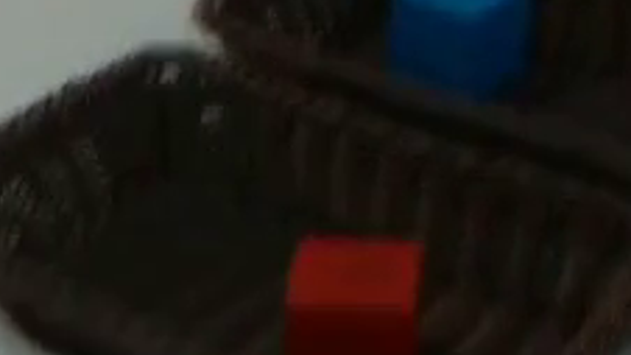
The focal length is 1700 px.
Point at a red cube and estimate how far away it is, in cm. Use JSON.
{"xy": [355, 289], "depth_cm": 63.9}
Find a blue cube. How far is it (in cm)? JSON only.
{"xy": [462, 18], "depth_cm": 80.3}
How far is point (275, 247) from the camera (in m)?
0.754
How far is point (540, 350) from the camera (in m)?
0.691
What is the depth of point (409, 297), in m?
0.633
